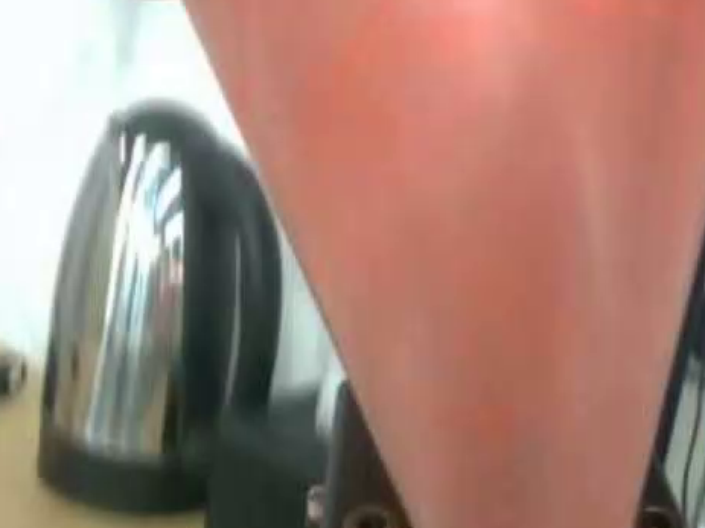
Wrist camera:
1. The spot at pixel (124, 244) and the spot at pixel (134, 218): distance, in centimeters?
1.8
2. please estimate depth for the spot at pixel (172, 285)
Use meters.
0.584
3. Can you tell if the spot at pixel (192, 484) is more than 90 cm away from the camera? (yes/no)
No
